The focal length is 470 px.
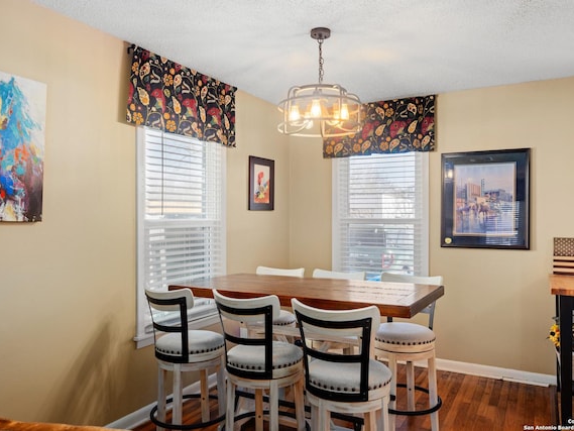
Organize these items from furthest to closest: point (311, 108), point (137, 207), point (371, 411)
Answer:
point (137, 207) > point (311, 108) > point (371, 411)

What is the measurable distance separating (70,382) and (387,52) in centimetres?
288

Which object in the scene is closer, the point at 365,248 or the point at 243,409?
the point at 243,409

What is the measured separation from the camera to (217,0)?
8.04 ft

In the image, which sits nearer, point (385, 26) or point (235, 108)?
point (385, 26)

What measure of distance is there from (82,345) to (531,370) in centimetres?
343

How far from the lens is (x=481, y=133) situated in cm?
404

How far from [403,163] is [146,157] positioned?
2357 mm

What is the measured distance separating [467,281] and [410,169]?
1128 mm

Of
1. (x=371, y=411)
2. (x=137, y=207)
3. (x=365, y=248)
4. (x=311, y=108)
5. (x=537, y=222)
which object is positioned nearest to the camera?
(x=371, y=411)

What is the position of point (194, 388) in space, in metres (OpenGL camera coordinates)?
(-0.72, -1.33, -3.61)

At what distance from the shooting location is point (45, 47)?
8.48 ft

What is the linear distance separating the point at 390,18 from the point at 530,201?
2.10 metres

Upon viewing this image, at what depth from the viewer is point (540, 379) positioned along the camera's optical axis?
3.80 meters

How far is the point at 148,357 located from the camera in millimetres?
3255

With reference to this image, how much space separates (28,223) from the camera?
8.18 ft

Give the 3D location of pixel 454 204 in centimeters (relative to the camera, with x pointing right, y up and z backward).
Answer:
(147, 10, -412)

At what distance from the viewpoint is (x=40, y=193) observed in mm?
2531

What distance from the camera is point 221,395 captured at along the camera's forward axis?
287cm

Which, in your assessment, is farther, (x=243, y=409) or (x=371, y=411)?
(x=243, y=409)

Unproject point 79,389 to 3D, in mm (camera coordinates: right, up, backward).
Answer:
(-1224, -1022, -2763)

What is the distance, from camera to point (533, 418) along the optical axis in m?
3.16

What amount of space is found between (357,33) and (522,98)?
6.04 feet
